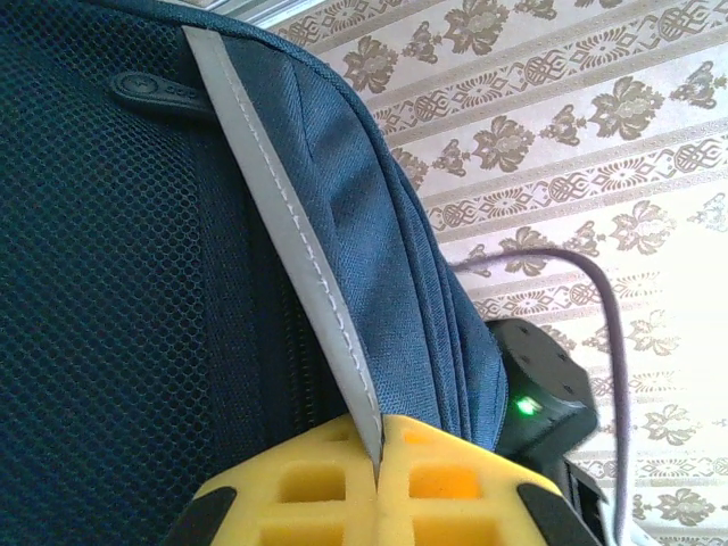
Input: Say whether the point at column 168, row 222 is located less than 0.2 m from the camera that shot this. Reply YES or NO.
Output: YES.
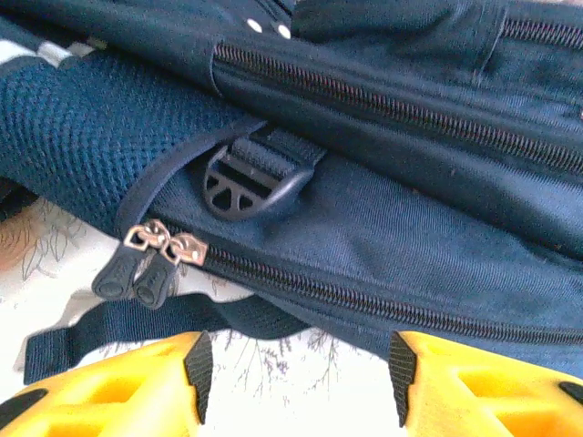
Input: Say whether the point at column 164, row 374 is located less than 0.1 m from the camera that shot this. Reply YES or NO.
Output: YES.
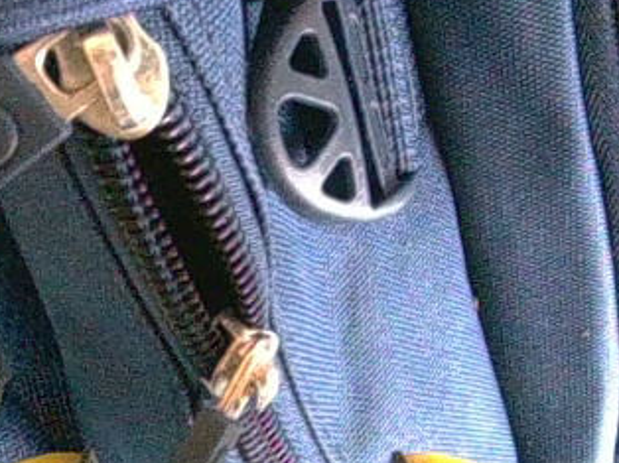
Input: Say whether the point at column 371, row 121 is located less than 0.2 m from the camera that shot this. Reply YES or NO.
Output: YES.
